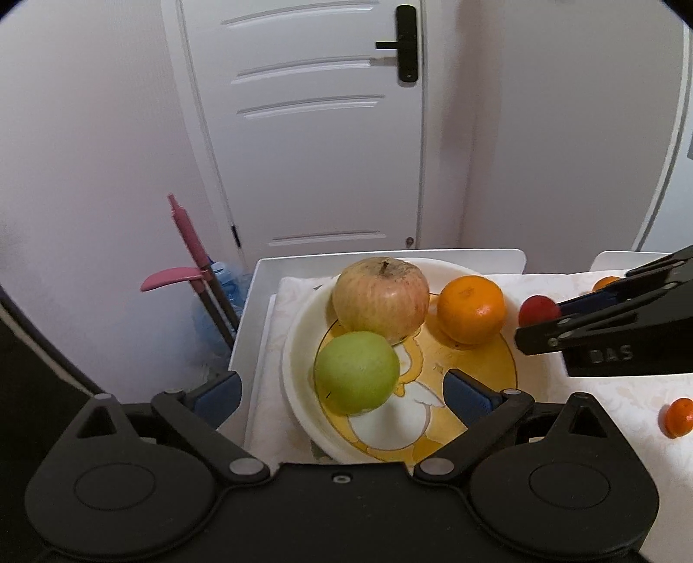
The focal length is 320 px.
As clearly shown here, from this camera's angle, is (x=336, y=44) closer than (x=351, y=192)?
Yes

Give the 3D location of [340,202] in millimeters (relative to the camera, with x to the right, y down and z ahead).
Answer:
(-5, -374, 1201)

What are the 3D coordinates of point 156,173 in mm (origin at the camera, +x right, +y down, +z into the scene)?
(-546, -373, 788)

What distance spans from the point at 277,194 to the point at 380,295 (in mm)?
1069

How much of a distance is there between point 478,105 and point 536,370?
3.401 ft

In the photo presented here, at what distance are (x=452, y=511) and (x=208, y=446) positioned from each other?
0.055 metres

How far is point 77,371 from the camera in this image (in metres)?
0.296

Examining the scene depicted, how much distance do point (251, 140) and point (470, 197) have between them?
32.85 inches

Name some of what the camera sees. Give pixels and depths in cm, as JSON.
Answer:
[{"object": "white bowl", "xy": [303, 321], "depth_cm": 24.9}, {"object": "orange", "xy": [471, 310], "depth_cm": 23.0}, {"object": "large red-yellow apple", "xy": [381, 299], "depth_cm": 21.7}, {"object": "green apple", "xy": [356, 373], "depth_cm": 19.2}]

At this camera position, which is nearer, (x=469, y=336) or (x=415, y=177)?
(x=469, y=336)

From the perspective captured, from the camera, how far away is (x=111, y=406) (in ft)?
0.249

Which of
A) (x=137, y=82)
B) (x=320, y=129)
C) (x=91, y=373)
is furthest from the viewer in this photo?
(x=320, y=129)

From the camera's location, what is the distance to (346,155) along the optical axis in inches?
41.84

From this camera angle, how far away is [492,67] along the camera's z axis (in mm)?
708

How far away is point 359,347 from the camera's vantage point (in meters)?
0.201

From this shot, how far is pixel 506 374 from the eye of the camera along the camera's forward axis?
23.0cm

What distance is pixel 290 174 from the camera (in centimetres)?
111.4

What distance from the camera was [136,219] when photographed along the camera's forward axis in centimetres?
70.8
